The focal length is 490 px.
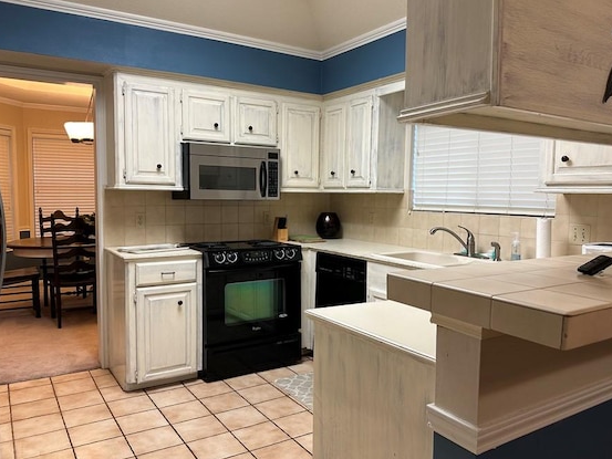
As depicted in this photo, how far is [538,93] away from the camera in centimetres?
92

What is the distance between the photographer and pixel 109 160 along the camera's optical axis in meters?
3.64

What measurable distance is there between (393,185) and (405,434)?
2781mm

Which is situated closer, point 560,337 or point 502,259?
point 560,337

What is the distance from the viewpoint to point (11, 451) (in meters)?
2.60

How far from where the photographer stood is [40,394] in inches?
132

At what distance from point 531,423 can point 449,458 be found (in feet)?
0.64

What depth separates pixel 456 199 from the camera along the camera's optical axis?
3603 mm

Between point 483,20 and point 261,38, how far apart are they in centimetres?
334

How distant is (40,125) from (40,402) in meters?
4.81

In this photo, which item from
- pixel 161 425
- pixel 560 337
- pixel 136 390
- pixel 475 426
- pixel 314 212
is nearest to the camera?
pixel 560 337

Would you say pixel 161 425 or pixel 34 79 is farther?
pixel 34 79

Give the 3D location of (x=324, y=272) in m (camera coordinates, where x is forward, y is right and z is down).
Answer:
(3.89, 0.15, 0.34)

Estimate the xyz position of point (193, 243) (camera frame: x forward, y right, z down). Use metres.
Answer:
(3.99, -0.92, 0.12)

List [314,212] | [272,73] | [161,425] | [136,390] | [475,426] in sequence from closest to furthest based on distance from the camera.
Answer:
[475,426]
[161,425]
[136,390]
[272,73]
[314,212]

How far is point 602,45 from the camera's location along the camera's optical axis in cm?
101

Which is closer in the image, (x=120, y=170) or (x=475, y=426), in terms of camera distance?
(x=475, y=426)

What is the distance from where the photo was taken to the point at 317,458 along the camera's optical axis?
1.79 metres

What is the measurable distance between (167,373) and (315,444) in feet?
6.44

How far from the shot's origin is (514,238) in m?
3.05

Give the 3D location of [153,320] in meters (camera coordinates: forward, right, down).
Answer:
(3.39, -1.05, 0.63)

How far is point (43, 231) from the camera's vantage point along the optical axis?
5895 millimetres

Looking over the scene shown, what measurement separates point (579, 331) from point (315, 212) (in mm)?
4023
